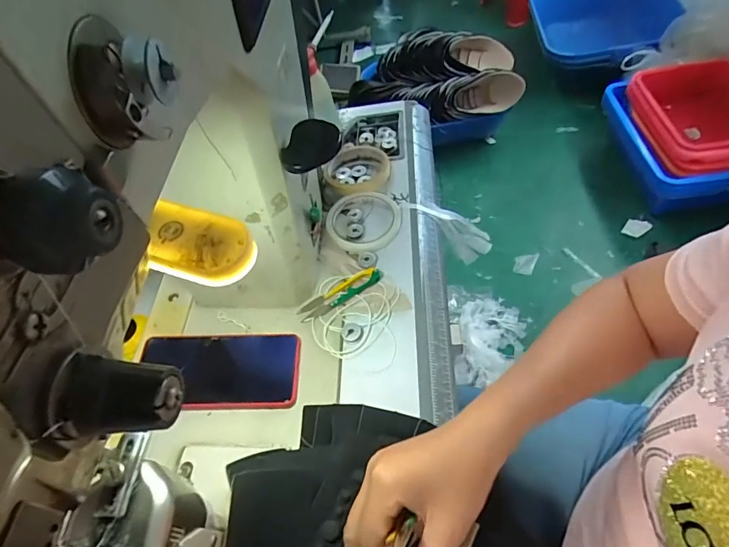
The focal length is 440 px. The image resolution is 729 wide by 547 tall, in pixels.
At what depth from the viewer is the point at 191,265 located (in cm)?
19.8

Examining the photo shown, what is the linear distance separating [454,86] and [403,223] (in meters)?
1.109

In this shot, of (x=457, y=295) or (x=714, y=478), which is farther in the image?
(x=457, y=295)

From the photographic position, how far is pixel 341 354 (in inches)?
18.31

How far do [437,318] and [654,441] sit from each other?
26.4 cm

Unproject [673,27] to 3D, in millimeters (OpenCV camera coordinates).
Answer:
(867, -690, 1235)

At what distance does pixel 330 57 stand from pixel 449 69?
905 mm

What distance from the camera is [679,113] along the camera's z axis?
1.382 m

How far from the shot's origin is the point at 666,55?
1288 mm

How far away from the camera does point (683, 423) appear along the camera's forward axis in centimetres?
23.0

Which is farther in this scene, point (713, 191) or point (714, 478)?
point (713, 191)

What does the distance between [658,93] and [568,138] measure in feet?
1.036

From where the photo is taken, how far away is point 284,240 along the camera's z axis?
41.6 cm

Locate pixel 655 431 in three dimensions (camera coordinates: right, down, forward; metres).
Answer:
(0.162, 0.088, 0.245)

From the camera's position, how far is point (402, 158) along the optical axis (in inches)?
24.81

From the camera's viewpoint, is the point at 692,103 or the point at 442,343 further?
the point at 692,103

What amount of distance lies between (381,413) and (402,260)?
0.193 metres

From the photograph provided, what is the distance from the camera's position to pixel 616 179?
1.385m

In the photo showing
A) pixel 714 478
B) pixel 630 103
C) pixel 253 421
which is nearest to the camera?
pixel 714 478

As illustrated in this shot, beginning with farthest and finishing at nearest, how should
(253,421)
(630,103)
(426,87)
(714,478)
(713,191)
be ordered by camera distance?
(426,87)
(630,103)
(713,191)
(253,421)
(714,478)

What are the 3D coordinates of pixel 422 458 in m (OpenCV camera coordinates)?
(0.037, 0.117, 0.279)

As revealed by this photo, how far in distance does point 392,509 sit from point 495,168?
1.537 meters

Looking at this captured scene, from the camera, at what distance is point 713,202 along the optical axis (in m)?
1.167
